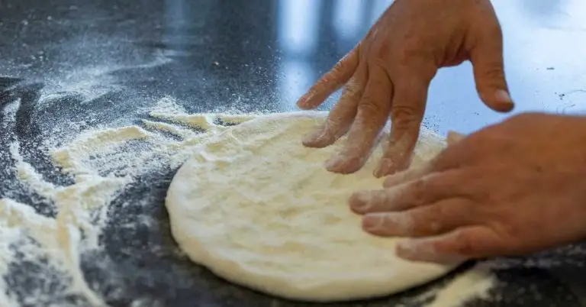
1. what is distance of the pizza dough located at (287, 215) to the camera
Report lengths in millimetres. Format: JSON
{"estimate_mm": 728}
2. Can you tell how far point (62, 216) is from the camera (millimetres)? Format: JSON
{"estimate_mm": 741}
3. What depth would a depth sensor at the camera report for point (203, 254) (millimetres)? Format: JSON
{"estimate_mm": 694}
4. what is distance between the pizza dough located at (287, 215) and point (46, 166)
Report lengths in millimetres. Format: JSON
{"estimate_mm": 233}
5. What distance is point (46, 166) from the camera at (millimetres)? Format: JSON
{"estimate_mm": 806}
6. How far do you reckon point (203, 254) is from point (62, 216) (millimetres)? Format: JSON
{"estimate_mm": 133}
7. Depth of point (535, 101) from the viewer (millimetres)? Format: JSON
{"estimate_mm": 919}
